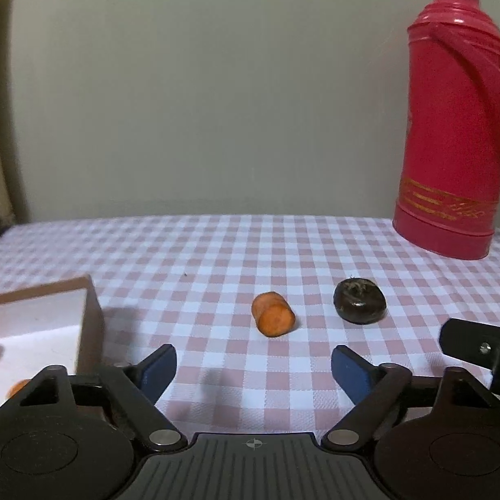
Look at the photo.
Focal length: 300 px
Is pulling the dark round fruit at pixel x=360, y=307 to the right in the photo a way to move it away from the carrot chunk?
Yes
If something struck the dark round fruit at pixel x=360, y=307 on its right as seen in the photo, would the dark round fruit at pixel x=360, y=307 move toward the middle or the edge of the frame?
The middle
